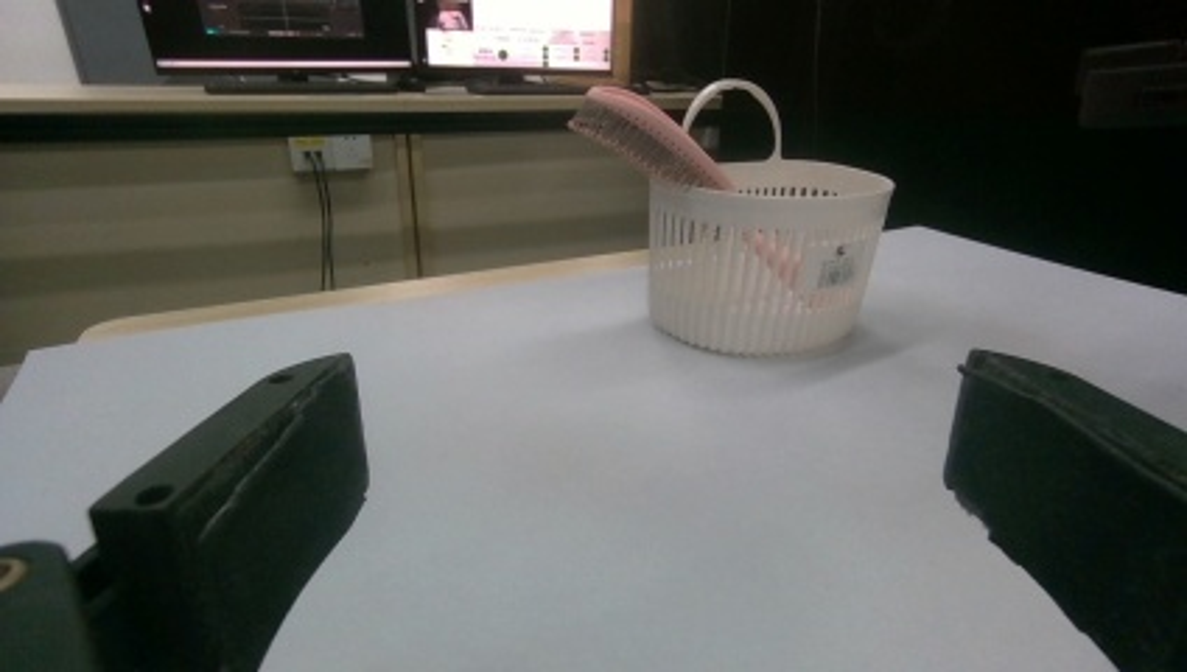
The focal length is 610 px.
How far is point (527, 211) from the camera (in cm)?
165.8
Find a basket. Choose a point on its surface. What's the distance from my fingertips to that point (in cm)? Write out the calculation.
Where the fingertips would meet: pixel (649, 371), depth ≈ 11.2 cm
Basket: pixel (765, 247), depth ≈ 33.7 cm
Forward = object depth - fingertip depth = 33.7 - 11.2 = 22.5 cm
Right of the fingertips ≈ 8.6 cm
Down from the fingertips ≈ -5.5 cm
Total distance = √(forward² + right² + down²) = √(22.5² + 8.6² + (-5.5)²) = 24.7 cm
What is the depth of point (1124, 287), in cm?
51.7
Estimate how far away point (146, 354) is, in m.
0.352
